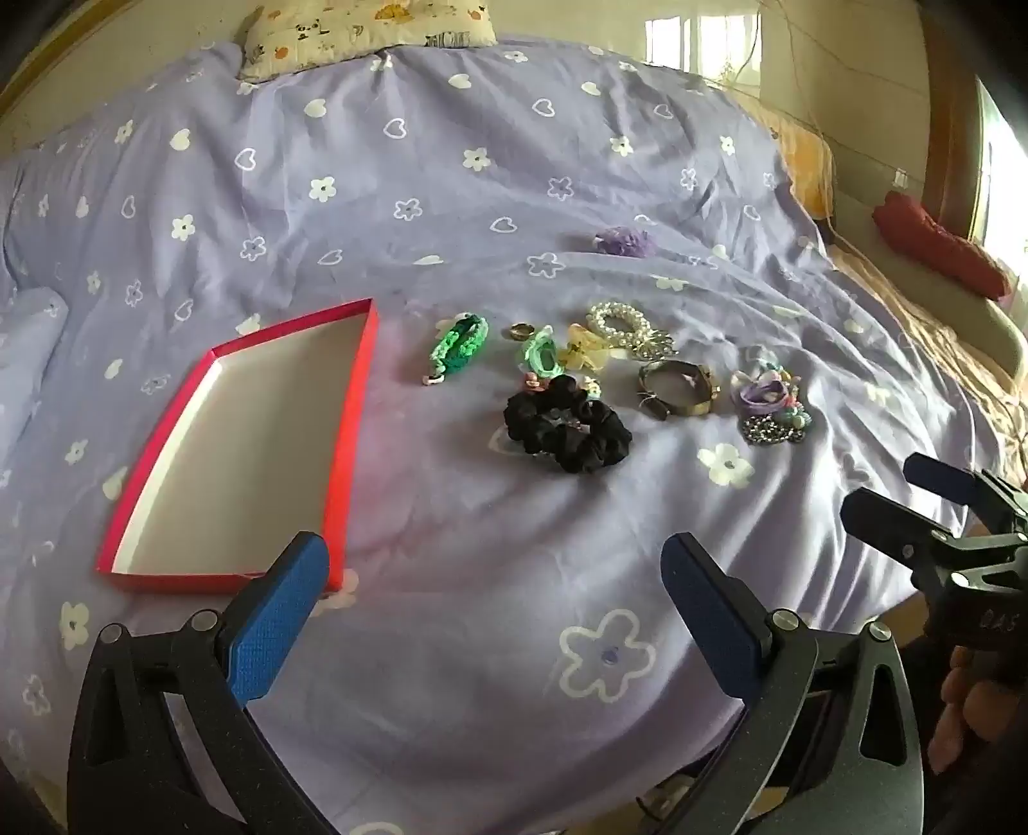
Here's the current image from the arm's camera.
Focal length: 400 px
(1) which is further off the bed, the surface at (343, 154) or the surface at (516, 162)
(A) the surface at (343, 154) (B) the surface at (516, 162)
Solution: (A) the surface at (343, 154)
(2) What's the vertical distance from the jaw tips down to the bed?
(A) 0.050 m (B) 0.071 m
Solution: (A) 0.050 m
